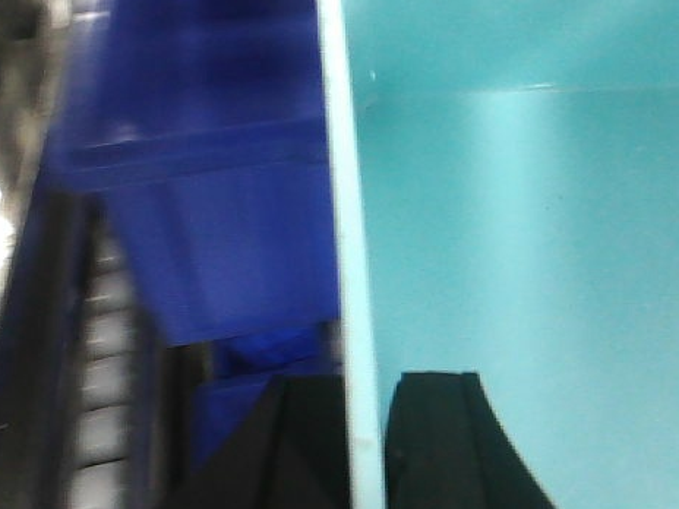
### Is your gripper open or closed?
It is nearly closed, with only a narrow gap between the fingers.

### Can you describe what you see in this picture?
A close view of a smooth teal bin with a pale rim, with blurry dark blue bins and a row of grey rollers to the left, and black gripper fingers at the bottom.

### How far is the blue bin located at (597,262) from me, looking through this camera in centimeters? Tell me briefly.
Looks like 21.9 cm.

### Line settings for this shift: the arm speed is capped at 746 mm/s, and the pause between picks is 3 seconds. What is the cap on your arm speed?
746 mm/s

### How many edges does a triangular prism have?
Nine edges

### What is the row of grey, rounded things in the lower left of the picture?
They look like the rollers of a conveyor.

